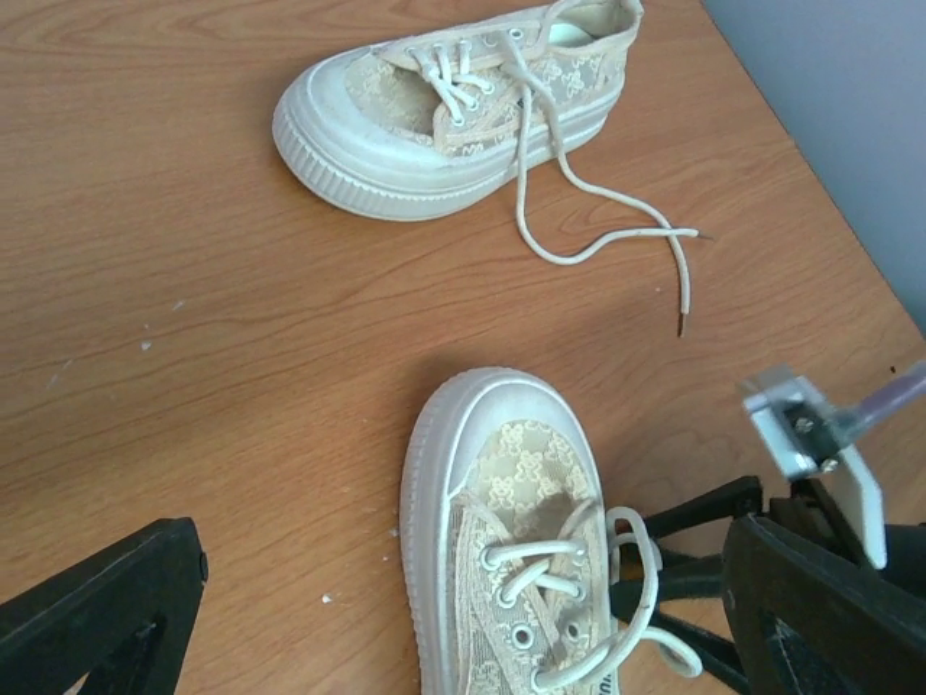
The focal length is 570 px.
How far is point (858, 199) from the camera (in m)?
0.574
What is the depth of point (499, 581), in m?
0.228
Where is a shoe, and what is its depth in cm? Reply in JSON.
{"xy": [510, 539], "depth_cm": 23.7}
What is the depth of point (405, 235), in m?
0.333
